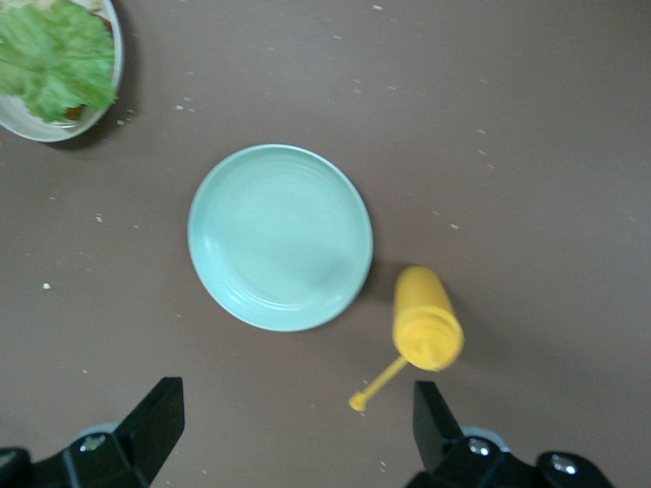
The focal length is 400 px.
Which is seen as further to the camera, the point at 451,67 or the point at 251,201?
the point at 251,201

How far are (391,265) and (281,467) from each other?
0.297 m

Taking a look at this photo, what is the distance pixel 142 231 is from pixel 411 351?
13.79 inches

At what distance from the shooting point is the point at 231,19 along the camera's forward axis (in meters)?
0.403

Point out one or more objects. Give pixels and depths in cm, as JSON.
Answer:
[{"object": "bottle", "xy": [427, 317], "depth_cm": 27.7}, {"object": "mint plate", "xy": [280, 236], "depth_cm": 43.1}, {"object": "leaf", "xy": [56, 56], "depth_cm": 40.9}]

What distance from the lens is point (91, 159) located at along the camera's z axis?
0.462 meters

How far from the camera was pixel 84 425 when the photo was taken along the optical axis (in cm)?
54.0

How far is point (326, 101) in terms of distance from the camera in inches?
15.79

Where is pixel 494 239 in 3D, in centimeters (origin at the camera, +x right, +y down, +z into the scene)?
(16.8, -0.6, 39.5)

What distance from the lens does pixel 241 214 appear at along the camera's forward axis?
1.423ft

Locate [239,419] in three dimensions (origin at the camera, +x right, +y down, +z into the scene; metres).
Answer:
(-0.111, 0.218, 0.492)

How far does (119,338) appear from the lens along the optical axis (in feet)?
1.649

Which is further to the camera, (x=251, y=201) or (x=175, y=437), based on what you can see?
(x=251, y=201)

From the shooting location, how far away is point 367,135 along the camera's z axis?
1.311 feet

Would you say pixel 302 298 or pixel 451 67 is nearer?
pixel 451 67

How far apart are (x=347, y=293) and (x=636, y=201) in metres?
0.288

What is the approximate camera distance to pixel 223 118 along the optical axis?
42.4cm

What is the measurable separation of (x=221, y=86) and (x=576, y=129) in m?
0.355
